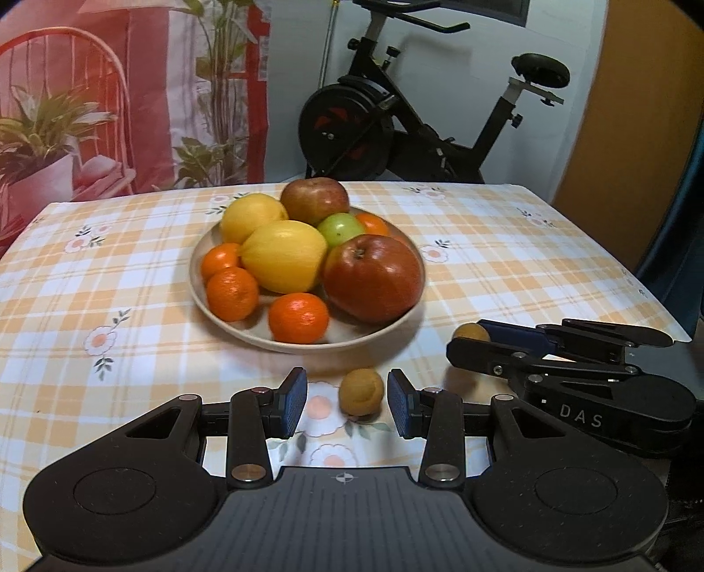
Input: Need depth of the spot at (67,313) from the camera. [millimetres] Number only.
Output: 216
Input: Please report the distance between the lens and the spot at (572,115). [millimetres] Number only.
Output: 935
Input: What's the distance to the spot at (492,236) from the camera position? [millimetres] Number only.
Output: 382
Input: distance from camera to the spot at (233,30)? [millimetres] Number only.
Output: 598
